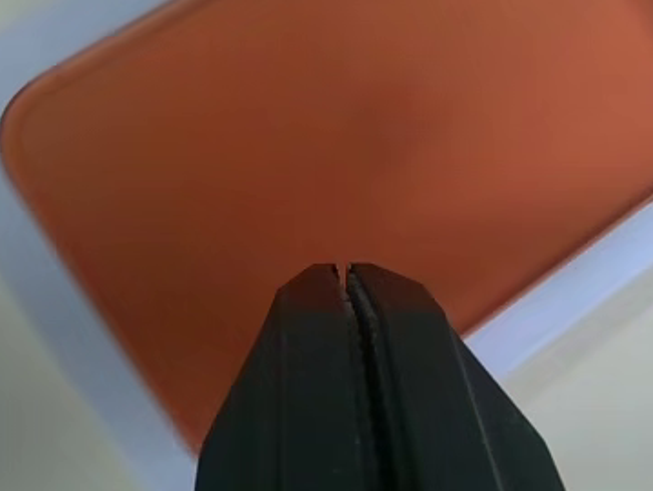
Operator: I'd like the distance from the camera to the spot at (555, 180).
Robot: Looks like 12.1 cm.
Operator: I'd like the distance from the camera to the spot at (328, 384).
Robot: Looks like 6.8 cm.
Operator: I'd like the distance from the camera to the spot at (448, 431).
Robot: Looks like 6.4 cm.
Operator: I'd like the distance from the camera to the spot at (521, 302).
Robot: Looks like 11.8 cm.
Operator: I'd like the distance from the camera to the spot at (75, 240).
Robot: Looks like 9.5 cm.
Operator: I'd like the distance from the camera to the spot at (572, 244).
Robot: Looks like 12.2 cm.
